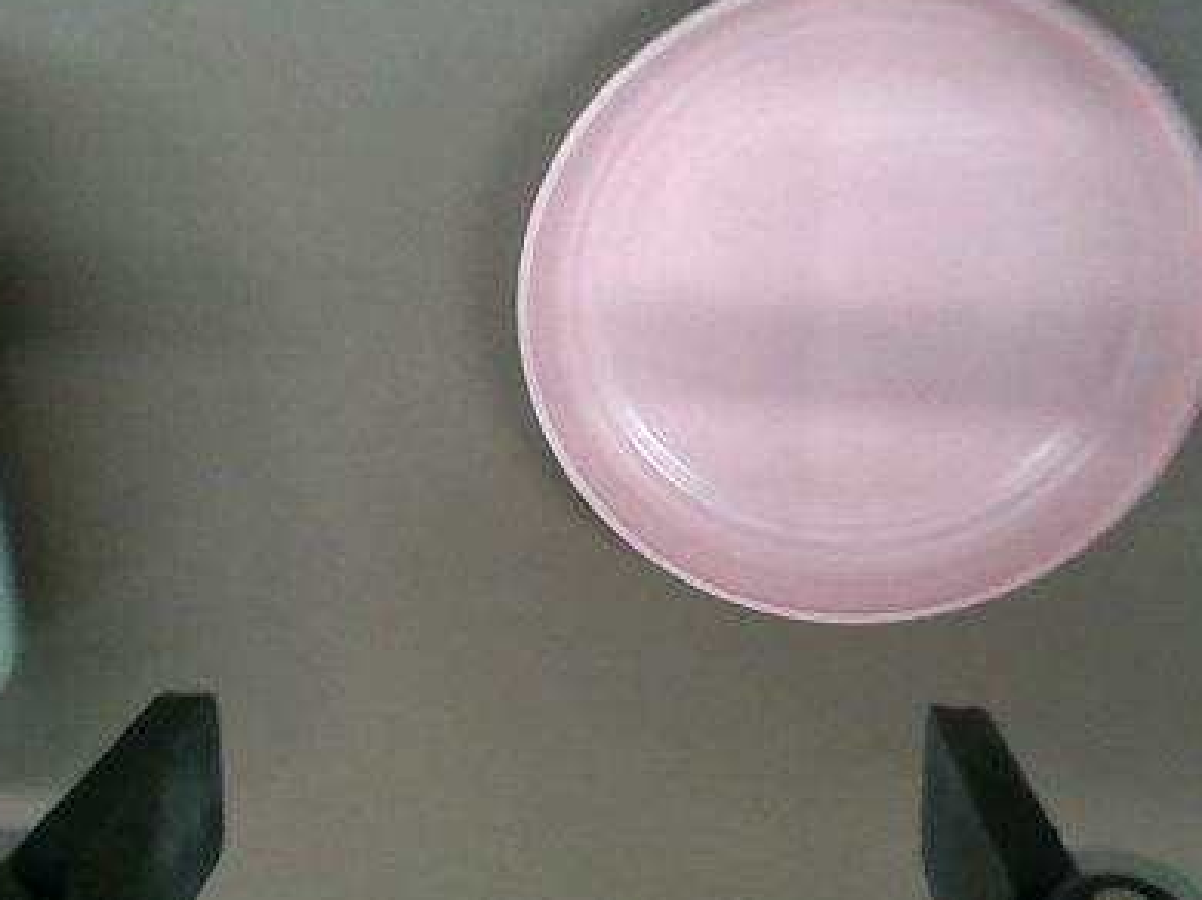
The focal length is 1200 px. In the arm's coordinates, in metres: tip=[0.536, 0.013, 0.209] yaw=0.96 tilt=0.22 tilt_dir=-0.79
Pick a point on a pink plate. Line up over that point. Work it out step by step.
Pink plate: pixel (870, 282)
Going straight down, the gripper lands at: (644, 311)
Offset right in the picture ~ 0.068 m
Offset up in the picture ~ 0.009 m
Picture right, in the arm's axes = (cos(yaw), sin(yaw)) = (cos(0.96), sin(0.96)) = (0.574, 0.819)
Picture up, in the arm's axes = (-sin(yaw), cos(yaw)) = (-0.819, 0.574)
Move = offset right * picture right + offset up * picture up = 0.068 * (0.574, 0.819) + 0.009 * (-0.819, 0.574) = (0.032, 0.061) m
Target = tip + move = (0.536, 0.013) + (0.032, 0.061) = (0.568, 0.074) m
Length of the move = sqrt(0.032**2 + 0.061**2) = 0.069 m
Already lined up (within 0.02 m)? 0.069 >= 0.02, so no
